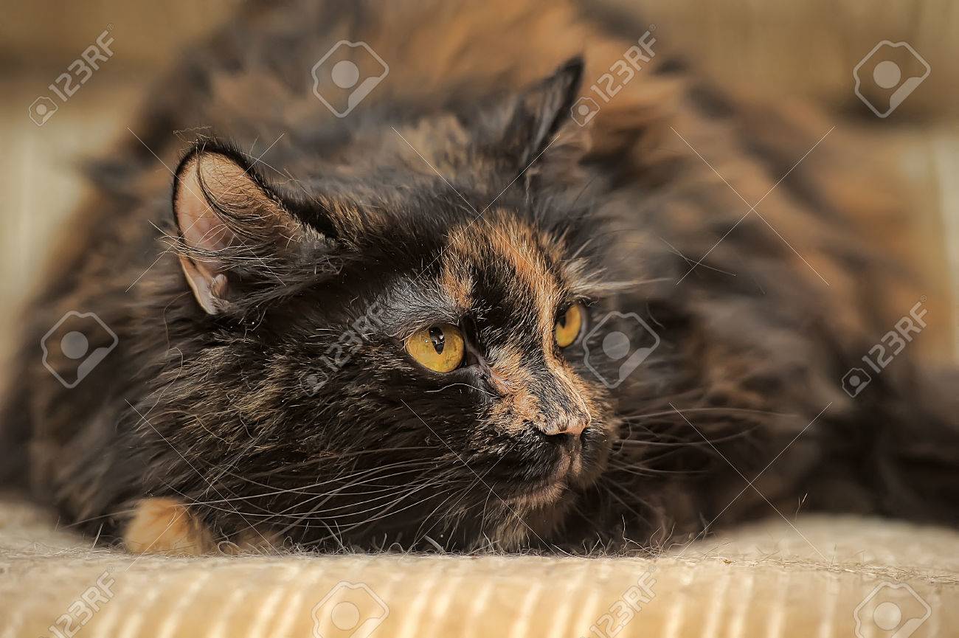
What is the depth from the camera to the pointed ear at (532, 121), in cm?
147.5
